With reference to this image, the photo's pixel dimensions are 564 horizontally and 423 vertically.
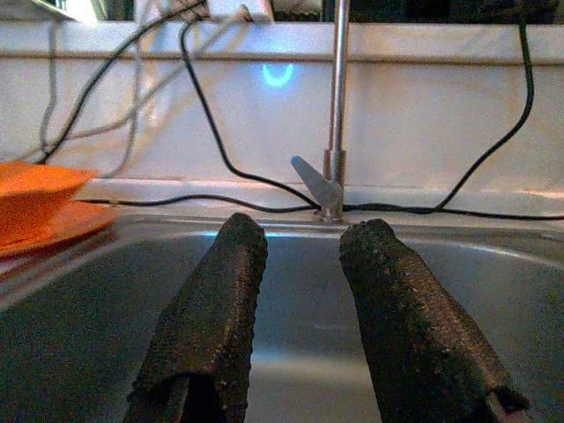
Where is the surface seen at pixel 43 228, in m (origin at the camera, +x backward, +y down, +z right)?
(-0.334, 0.021, -0.228)

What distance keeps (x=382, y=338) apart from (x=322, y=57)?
412 millimetres

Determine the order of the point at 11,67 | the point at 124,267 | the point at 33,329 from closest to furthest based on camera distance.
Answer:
the point at 33,329 → the point at 124,267 → the point at 11,67

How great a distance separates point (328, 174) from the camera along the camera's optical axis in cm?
41.9

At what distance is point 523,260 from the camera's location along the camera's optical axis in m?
0.347

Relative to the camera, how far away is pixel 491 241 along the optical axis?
0.380 m

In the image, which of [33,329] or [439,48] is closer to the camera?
[33,329]

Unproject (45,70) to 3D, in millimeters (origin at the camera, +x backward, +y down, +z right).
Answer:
(-454, -177, -308)

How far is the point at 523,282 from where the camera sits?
342 millimetres

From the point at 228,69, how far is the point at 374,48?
179 millimetres

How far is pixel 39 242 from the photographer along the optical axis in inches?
11.96

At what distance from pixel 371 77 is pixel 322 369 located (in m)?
0.354

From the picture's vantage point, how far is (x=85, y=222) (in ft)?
1.118

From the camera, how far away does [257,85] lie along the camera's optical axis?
1.460ft

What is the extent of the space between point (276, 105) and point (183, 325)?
41.6 centimetres

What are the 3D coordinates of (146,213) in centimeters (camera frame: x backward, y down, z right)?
(-43.8, 0.9, -16.9)

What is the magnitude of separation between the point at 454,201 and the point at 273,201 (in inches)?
9.32

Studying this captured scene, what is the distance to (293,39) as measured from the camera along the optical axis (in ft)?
1.371

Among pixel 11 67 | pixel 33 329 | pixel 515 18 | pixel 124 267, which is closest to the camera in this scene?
pixel 33 329

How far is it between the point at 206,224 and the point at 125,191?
147mm

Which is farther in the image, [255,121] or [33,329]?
[255,121]

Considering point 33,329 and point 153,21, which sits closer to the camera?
point 33,329

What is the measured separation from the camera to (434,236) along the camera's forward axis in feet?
1.277
